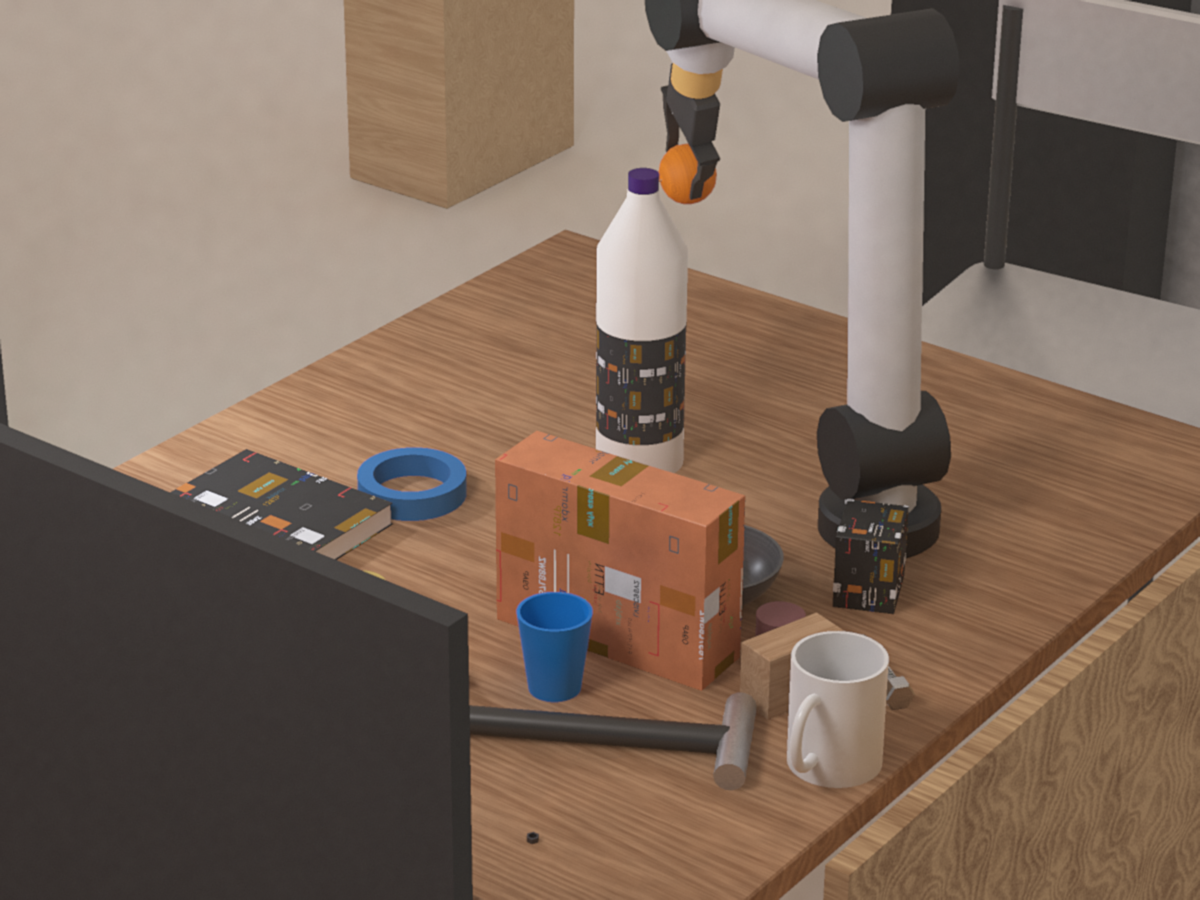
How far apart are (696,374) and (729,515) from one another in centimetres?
60.9

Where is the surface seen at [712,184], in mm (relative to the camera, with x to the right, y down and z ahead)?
(118, -279, 3133)

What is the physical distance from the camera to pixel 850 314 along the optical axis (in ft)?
9.05

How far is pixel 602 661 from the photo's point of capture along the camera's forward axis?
2658 millimetres

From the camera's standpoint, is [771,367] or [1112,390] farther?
[1112,390]

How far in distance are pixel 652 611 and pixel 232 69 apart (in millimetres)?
3441

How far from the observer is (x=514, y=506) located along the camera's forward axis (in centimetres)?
265.1

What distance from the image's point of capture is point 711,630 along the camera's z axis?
8.528ft

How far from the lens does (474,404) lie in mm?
3098

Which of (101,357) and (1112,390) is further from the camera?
(101,357)

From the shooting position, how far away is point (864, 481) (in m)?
2.78

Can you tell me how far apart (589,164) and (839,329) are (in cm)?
222.2

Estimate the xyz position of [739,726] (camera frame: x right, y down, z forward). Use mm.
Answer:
(118, 234, 2519)

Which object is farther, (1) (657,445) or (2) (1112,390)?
(2) (1112,390)

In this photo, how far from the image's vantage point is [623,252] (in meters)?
2.85

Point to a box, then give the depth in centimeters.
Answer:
(624, 554), 260.1 centimeters

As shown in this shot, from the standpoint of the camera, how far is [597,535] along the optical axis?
2.61m

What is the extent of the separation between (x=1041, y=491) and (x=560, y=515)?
0.57 metres
